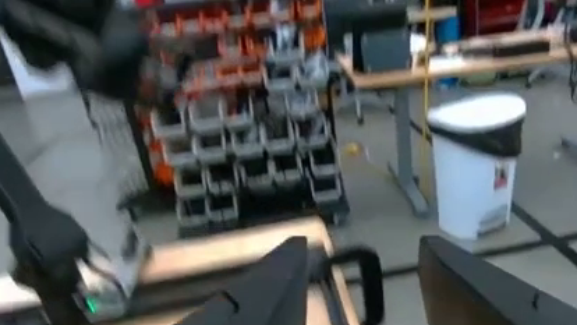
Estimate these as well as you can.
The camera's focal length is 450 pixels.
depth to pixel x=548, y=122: 337 cm
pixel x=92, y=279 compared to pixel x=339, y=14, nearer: pixel x=92, y=279
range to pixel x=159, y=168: 278 cm
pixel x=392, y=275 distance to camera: 197 cm
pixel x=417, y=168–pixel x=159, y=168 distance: 163 cm
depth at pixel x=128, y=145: 285 cm
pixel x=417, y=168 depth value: 293 cm
